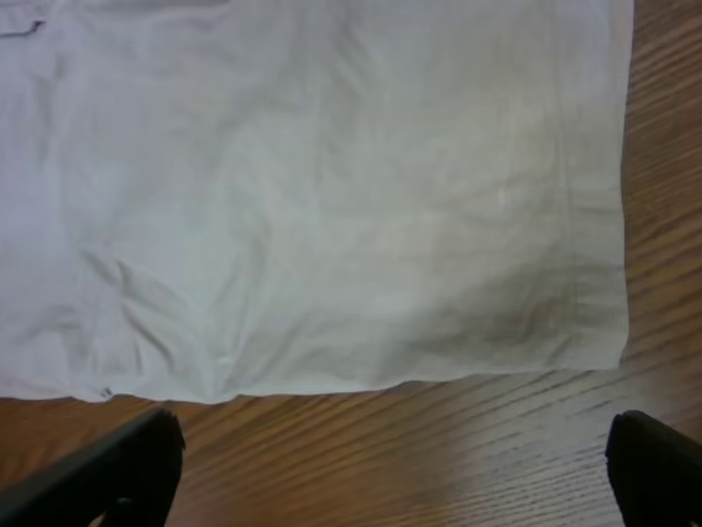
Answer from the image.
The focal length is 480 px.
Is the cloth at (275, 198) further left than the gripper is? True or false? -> True
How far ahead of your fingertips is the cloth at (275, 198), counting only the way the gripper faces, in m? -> About 0.206 m
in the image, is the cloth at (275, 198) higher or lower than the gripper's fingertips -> Higher
